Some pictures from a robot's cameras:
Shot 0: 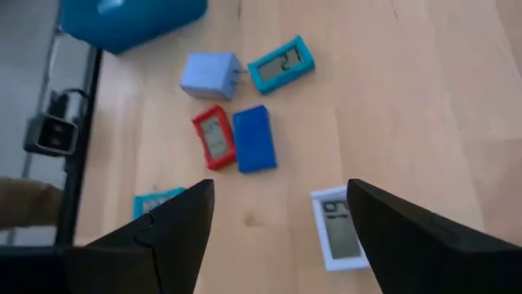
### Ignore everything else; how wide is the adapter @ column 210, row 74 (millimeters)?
64 millimeters.

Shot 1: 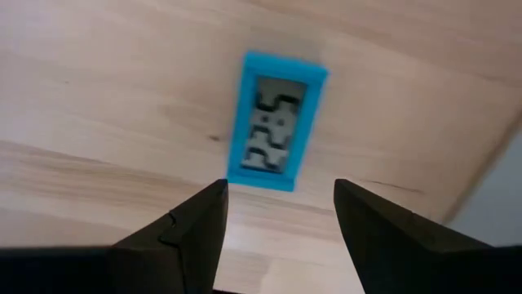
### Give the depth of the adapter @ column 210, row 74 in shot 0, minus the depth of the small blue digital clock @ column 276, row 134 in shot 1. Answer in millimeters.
156 millimeters.

